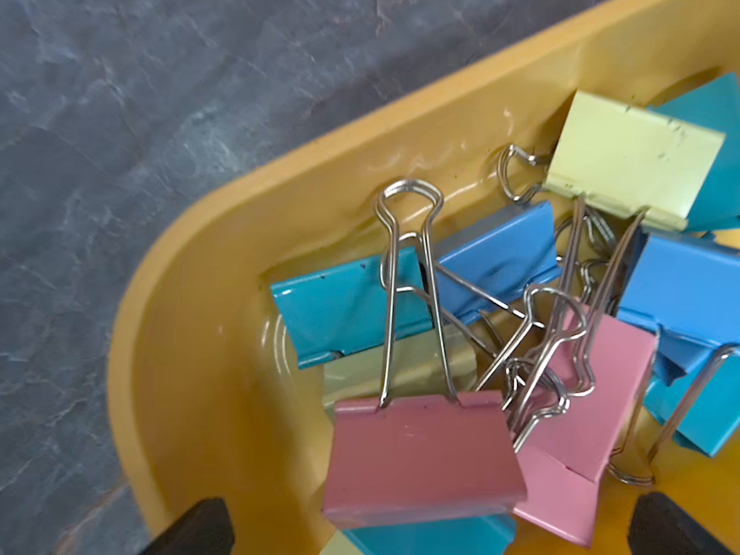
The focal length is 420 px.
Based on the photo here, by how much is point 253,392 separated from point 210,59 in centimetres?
12.4

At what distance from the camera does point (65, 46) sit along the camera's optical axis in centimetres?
18.2

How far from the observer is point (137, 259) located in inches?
7.05

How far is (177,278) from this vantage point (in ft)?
0.38

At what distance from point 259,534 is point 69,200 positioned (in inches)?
5.41

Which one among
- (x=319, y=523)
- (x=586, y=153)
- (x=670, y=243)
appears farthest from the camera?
(x=319, y=523)

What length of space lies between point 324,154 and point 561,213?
10.4 centimetres

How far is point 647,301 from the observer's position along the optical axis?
13.2 cm

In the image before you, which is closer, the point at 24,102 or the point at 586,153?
the point at 586,153

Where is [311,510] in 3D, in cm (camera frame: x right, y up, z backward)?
(-2.1, -8.3, -16.5)

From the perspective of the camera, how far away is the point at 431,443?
0.380 ft

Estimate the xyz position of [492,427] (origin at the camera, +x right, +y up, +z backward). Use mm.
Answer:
(35, -40, -116)

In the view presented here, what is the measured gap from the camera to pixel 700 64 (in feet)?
0.49

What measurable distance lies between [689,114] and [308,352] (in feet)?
0.56

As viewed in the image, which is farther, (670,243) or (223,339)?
(223,339)

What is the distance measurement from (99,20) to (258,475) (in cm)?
17.4

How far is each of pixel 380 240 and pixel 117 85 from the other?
0.384 feet

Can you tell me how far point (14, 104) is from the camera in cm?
18.3

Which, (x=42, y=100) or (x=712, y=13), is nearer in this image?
(x=712, y=13)

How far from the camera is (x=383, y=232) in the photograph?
0.17 metres

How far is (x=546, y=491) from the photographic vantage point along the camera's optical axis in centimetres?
13.8

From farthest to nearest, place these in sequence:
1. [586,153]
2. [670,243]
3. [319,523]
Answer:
[319,523] → [586,153] → [670,243]

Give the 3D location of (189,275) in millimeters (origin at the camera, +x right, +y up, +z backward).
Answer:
(-47, 0, -120)
